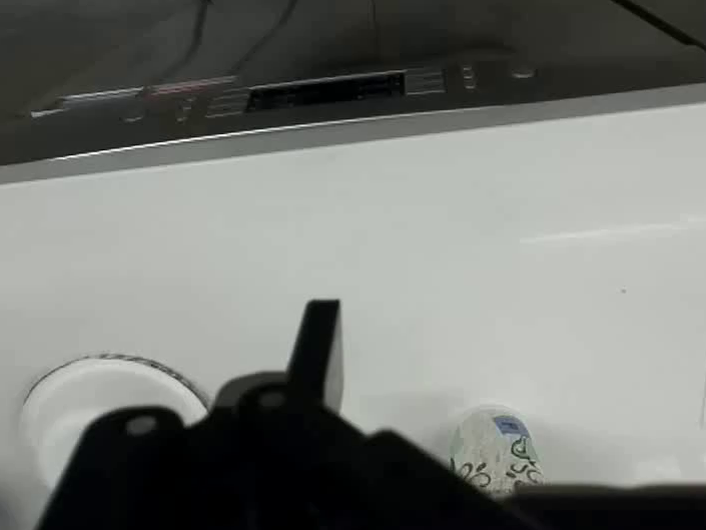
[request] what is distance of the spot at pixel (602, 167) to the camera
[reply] Maybe 47.4 centimetres.
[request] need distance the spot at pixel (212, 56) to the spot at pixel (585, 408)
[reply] Roughly 104.4 centimetres.
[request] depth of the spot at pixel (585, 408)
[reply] Around 57.3 centimetres.
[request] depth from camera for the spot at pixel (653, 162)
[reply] The camera is 47.0 centimetres from the spot at pixel (653, 162).
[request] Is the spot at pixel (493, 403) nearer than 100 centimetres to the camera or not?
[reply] Yes.
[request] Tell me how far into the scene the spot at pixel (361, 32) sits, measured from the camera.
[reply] 133.0 centimetres from the camera.
